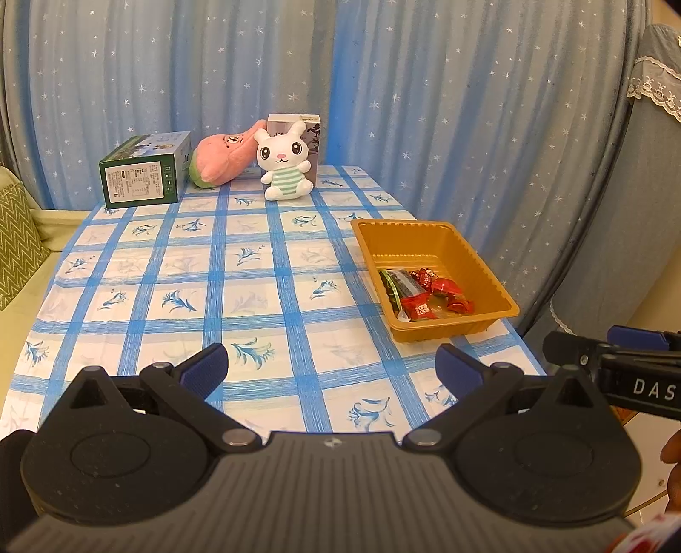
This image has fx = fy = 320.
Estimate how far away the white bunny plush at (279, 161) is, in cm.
76.0
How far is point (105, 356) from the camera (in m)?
0.345
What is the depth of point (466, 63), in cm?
76.5
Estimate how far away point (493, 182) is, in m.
1.064
